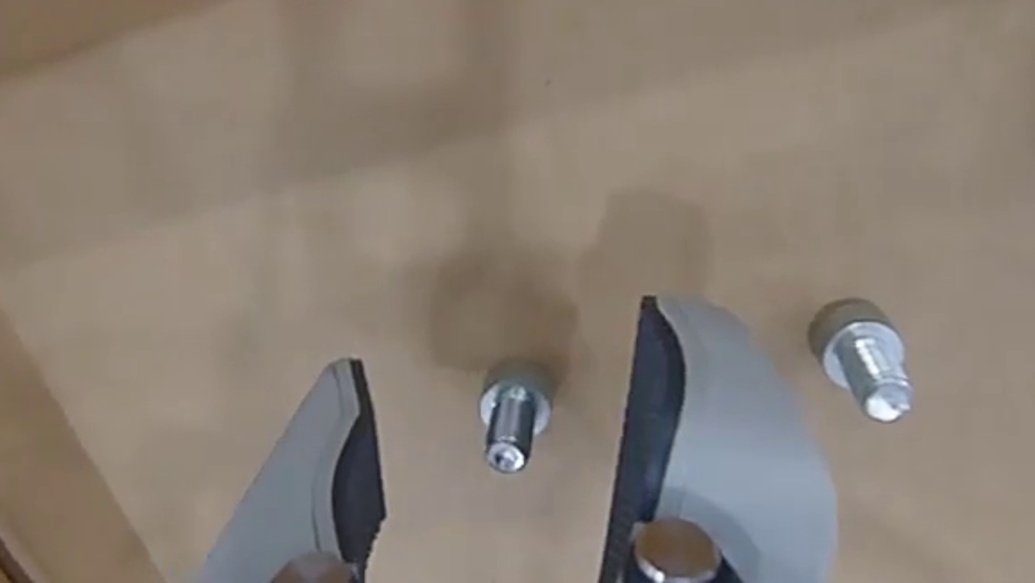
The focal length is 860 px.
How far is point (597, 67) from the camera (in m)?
0.124
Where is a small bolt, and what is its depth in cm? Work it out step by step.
Location: (517, 417)
Opposite edges: (508, 472), (521, 362)
Apparent size = √((521 − 508)² + (472 − 362)²) = 111 px
Real size ≈ 1.9 cm
Depth = focal length × real size / apparent size = 860 × 1.9 / 111 = 14.7 cm
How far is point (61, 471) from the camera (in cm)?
16.8
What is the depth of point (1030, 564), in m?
0.155
